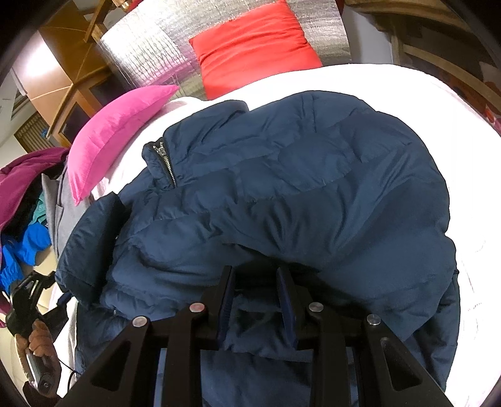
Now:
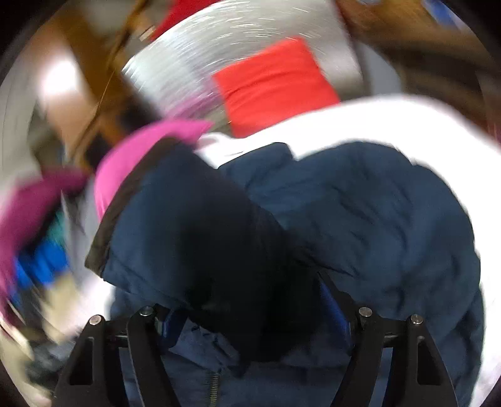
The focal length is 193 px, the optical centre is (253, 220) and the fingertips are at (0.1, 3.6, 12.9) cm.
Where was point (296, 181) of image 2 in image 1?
[239, 137]
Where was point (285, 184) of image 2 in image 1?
[227, 141]
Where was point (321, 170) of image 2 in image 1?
[265, 123]
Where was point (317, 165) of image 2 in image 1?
[262, 118]
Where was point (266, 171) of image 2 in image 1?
[211, 128]
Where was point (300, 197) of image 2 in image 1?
[237, 153]
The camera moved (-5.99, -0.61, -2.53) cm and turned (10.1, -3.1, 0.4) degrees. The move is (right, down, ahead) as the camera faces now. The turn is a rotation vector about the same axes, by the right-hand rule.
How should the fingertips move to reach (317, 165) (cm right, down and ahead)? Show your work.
Same point in image 1: (262, 118)
Lens distortion: too large to triangulate
Estimated depth ~ 22.7 cm
Right of the camera ~ 8.0 cm
Down from the camera ~ -7.0 cm
From the fingertips = (right, down, depth) - fingertips = (8.0, -7.0, 22.7) - (0.1, 3.6, 12.9) = (7.9, -10.6, 9.8) cm
Between the fingers? no
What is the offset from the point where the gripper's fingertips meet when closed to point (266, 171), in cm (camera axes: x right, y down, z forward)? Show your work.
Same point in image 1: (211, 128)
Lens distortion: too large to triangulate
Estimated depth ~ 25.9 cm
Right of the camera ~ 1.8 cm
Down from the camera ~ -6.8 cm
From the fingertips = (right, down, depth) - fingertips = (1.8, -6.8, 25.9) - (0.1, 3.6, 12.9) = (1.7, -10.4, 13.0) cm
Between the fingers? no
